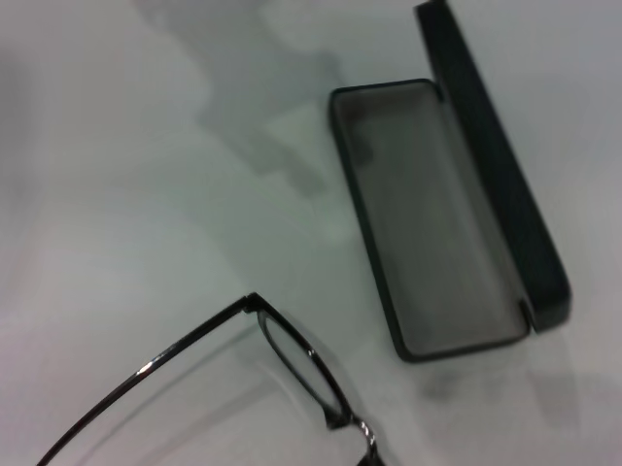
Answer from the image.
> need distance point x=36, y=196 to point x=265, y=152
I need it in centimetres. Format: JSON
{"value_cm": 11.4}
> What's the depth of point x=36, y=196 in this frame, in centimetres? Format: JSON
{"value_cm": 28.5}
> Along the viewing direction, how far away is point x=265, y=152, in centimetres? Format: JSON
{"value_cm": 31.3}
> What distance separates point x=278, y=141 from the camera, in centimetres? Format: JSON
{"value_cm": 31.8}
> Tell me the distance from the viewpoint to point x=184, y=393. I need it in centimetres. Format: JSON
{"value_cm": 25.7}
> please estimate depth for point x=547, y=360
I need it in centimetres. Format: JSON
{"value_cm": 28.9}
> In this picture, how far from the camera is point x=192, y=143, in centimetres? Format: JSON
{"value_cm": 31.0}
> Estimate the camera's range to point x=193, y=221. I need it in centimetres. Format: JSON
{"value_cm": 29.1}
